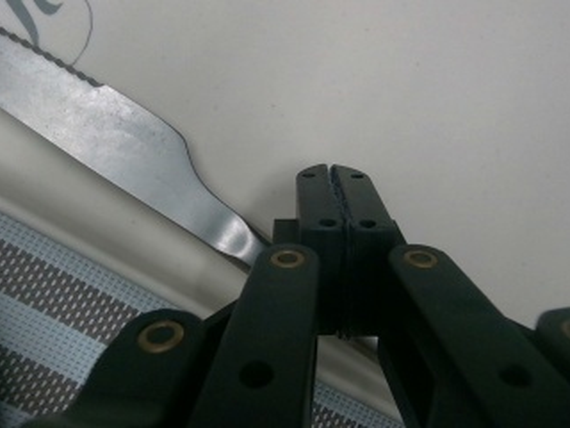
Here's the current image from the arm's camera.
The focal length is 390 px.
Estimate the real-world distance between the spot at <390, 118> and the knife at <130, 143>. 76 millimeters.
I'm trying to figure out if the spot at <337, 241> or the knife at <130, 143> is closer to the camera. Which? The spot at <337, 241>.
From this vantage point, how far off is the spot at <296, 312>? 60 millimeters.
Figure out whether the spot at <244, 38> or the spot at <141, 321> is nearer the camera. The spot at <141, 321>.
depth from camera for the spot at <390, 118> 117 millimeters.
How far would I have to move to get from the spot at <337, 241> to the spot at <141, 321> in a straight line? 40 millimeters.
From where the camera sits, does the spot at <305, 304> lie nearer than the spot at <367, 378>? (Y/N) Y.
